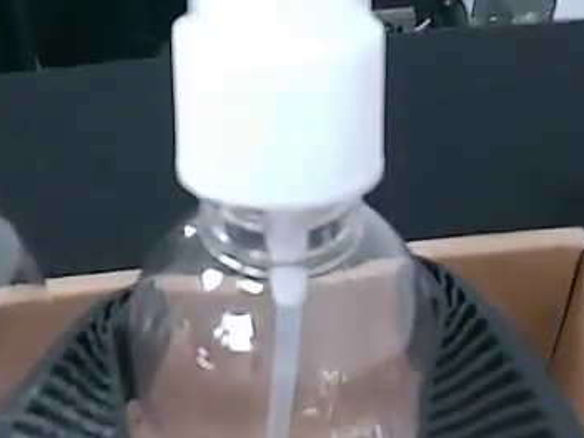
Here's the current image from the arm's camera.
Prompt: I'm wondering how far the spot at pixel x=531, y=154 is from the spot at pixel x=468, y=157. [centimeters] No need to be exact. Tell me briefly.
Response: Roughly 2 cm.

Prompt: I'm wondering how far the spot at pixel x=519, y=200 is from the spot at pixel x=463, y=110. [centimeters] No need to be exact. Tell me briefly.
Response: Roughly 5 cm.

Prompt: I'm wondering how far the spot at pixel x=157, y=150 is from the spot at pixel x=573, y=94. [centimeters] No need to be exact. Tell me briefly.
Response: Roughly 16 cm.

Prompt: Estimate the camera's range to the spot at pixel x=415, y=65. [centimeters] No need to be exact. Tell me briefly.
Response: Somewhere near 30 cm.

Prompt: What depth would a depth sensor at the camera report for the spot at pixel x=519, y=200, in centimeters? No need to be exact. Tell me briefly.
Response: Approximately 24 cm.

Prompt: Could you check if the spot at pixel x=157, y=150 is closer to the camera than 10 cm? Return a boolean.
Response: false

